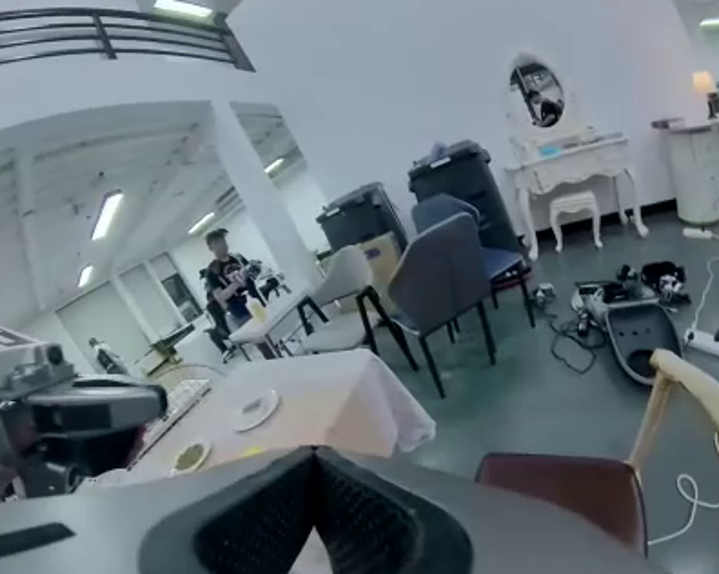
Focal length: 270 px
In the depth comparison of the surface at (x=128, y=197) and the surface at (x=458, y=267), the closer one is the surface at (x=458, y=267).
The surface at (x=111, y=115) lies at a distance from the surface at (x=318, y=135) of about 1.90 m.
Given the surface at (x=238, y=73) and the surface at (x=111, y=115), the farther one from the lens is the surface at (x=238, y=73).
From the lens, the surface at (x=476, y=356) is about 1.47 m away.
From the lens, the surface at (x=73, y=269) is about 3.00 m away.
